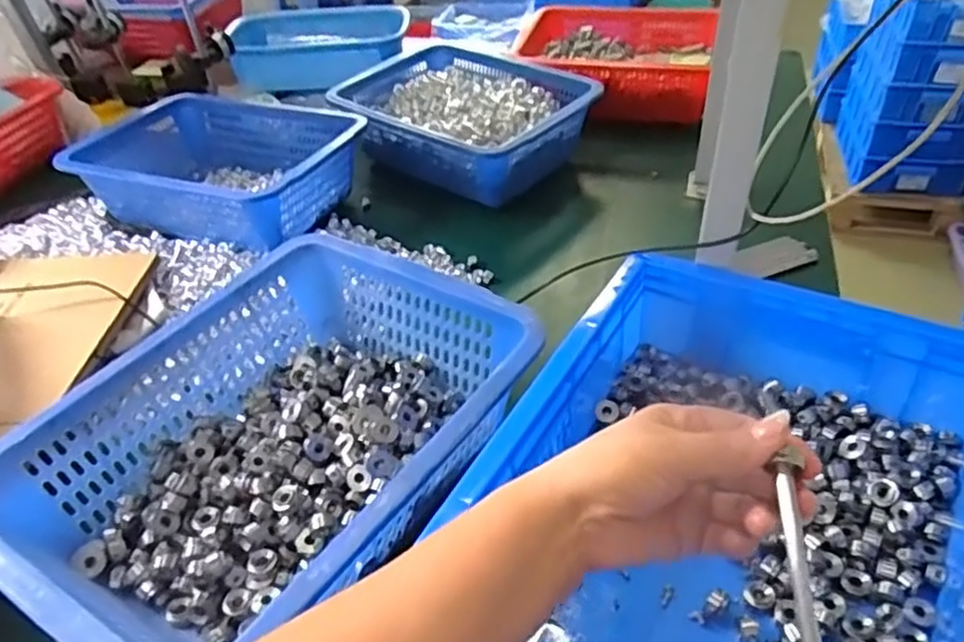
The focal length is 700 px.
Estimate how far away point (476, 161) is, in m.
0.90
